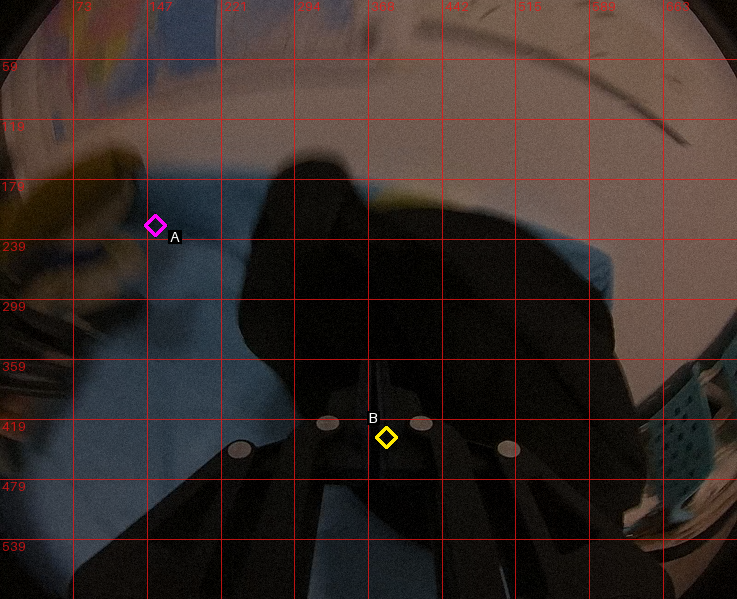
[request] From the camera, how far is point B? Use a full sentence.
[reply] In camera coordinates, point B has a depth of 76 mm.
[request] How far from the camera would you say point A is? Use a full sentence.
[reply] The range from the camera to point A is 287 mm.
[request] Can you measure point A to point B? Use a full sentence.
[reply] distance from point A to point B is roughly 384 mm
